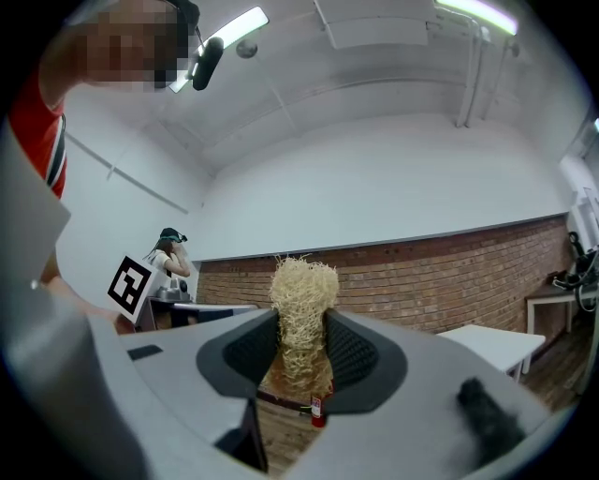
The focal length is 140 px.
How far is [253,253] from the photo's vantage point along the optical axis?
132.9 cm

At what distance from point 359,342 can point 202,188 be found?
2.880 m

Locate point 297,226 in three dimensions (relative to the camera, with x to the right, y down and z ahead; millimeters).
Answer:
(-36, -121, 1247)

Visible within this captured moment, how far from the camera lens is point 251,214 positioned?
60.23 inches

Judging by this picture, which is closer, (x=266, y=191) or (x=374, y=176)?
(x=374, y=176)

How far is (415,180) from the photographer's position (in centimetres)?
97.8

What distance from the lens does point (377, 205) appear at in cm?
104.0

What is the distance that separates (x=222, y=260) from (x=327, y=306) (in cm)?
192.1

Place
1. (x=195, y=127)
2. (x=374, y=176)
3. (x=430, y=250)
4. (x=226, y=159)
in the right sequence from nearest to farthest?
1. (x=430, y=250)
2. (x=374, y=176)
3. (x=195, y=127)
4. (x=226, y=159)

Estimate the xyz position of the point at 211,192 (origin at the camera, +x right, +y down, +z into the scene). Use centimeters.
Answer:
(-153.5, -81.4, 212.6)

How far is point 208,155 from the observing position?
201.4 cm

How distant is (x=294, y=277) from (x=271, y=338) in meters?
0.051

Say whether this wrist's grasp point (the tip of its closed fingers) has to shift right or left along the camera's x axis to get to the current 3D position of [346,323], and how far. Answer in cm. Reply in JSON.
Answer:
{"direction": "right", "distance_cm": 3.5}

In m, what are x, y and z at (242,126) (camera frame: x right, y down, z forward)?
(-0.848, -1.655, 1.636)

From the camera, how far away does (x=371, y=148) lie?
125.6 centimetres

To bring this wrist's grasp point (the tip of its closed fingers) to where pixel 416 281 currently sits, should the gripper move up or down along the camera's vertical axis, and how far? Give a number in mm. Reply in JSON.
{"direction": "down", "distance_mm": 260}

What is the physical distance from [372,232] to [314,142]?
1400 mm

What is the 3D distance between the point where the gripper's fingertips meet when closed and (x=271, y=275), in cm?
130.2

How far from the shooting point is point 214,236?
5.467 feet

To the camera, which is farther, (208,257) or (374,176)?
(208,257)

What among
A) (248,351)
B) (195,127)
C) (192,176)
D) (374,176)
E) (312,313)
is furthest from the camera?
(192,176)

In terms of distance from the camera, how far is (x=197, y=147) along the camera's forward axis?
1835 mm

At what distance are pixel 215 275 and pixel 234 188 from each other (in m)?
1.227

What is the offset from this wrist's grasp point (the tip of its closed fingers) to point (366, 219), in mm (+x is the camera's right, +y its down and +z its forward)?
(516, -210, 931)

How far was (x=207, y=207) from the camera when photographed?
6.607 ft

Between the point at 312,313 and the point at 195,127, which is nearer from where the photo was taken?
the point at 312,313

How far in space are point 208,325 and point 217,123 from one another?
2575 mm
